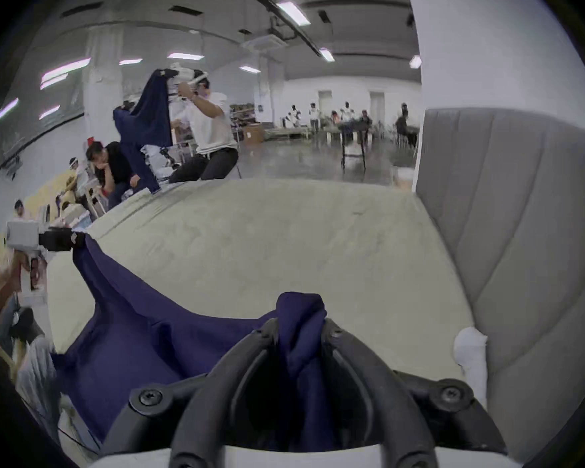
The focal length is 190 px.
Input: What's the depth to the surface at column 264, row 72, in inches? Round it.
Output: 263
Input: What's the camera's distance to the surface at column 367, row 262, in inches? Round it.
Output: 16
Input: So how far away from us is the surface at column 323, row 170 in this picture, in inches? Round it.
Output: 112
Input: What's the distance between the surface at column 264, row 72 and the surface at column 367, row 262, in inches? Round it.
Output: 391
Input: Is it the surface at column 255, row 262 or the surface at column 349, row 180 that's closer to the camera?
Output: surface at column 255, row 262
